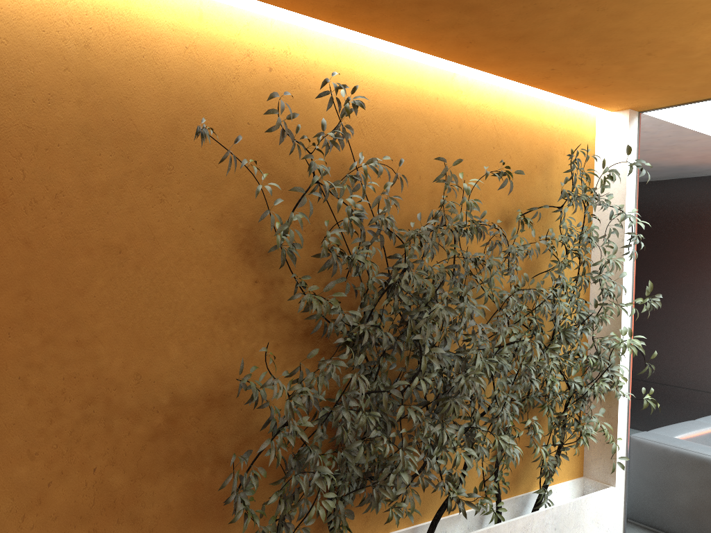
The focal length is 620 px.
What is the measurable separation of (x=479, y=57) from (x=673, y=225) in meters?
4.91

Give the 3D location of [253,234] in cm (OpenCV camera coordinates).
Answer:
(-47, -15, 285)

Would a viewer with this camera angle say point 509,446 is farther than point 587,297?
No

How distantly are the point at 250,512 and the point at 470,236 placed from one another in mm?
1792

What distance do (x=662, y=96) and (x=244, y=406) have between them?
319 centimetres

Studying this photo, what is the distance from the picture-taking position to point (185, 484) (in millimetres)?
2682

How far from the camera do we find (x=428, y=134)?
3.48 metres

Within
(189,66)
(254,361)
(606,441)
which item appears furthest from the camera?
(606,441)

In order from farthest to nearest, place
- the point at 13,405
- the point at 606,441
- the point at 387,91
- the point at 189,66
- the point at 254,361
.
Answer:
the point at 606,441
the point at 387,91
the point at 254,361
the point at 189,66
the point at 13,405

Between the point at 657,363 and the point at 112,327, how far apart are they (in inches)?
261

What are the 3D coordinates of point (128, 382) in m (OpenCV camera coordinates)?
(-0.93, 0.48, 2.53)

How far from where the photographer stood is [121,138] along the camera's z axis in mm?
2491

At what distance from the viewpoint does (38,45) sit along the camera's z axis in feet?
7.57

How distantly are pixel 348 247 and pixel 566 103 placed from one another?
6.81m

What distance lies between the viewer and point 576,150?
169 inches

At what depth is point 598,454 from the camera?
171 inches

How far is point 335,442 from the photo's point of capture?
315 cm

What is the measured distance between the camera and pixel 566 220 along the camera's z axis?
425 centimetres

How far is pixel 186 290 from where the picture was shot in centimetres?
267

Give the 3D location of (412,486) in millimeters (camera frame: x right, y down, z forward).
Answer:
(275, 1053, 2951)

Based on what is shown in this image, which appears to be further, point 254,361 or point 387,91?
point 387,91

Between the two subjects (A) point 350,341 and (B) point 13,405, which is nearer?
(B) point 13,405

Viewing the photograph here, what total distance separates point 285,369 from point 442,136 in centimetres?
161
